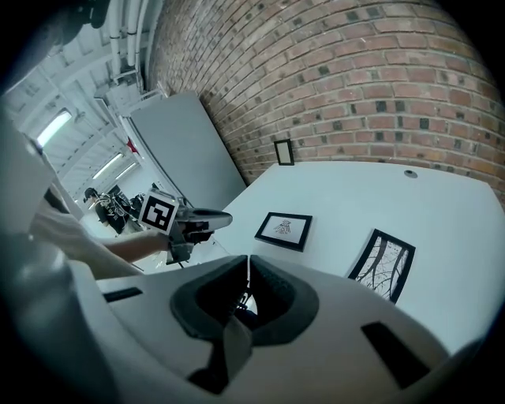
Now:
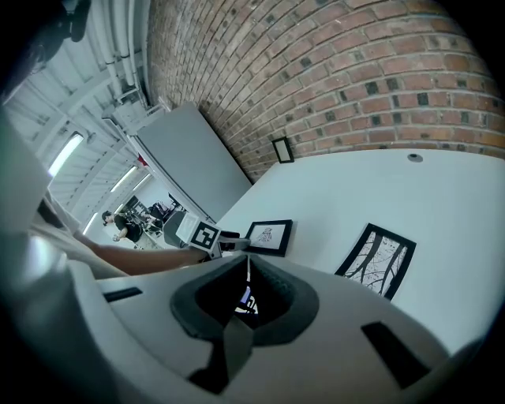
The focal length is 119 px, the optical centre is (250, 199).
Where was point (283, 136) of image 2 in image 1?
[287, 139]
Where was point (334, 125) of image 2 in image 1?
[339, 135]
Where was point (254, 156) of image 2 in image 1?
[252, 155]
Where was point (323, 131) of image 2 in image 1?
[327, 139]
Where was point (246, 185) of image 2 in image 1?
[240, 184]
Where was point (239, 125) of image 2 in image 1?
[241, 121]
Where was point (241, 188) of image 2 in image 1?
[234, 187]
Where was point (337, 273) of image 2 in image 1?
[351, 274]
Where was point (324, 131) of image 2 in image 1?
[329, 139]
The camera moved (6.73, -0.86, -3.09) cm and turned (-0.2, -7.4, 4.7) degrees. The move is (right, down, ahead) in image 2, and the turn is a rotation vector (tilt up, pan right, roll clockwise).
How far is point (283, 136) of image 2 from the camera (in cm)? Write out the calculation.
In image 1: (287, 139)
Lens distortion: too large to triangulate
Estimated depth ≈ 60.2 cm
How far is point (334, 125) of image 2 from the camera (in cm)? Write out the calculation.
In image 1: (339, 135)
Lens distortion: too large to triangulate
Estimated depth ≈ 40.0 cm
